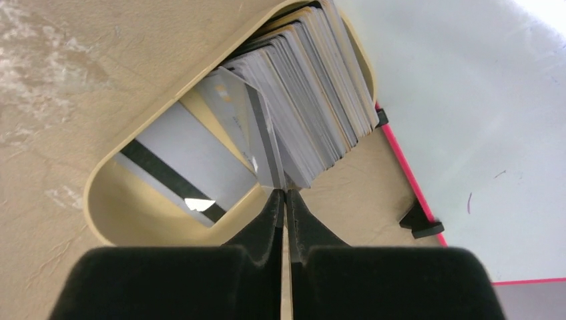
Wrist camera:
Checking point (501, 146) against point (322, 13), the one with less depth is point (322, 13).
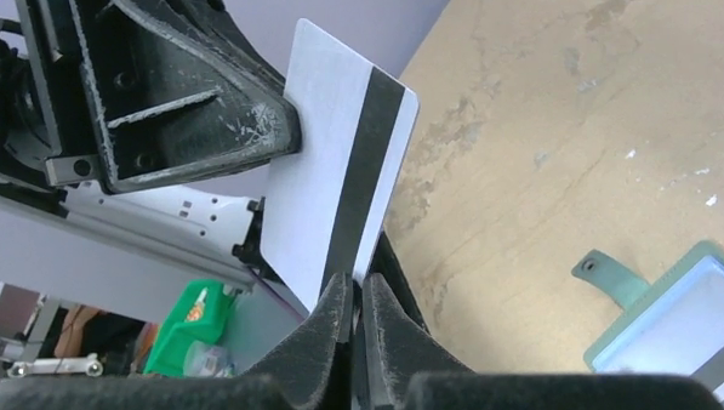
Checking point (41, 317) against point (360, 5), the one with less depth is point (360, 5).
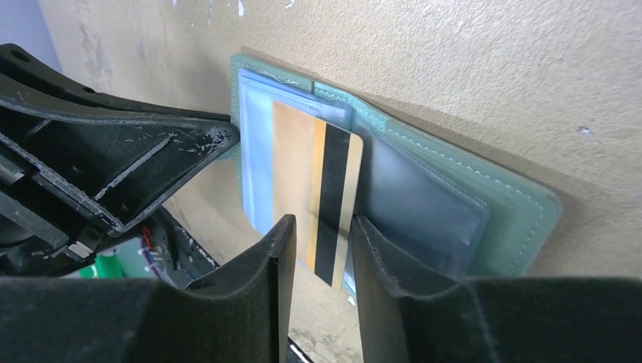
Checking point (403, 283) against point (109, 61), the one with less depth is point (403, 283).
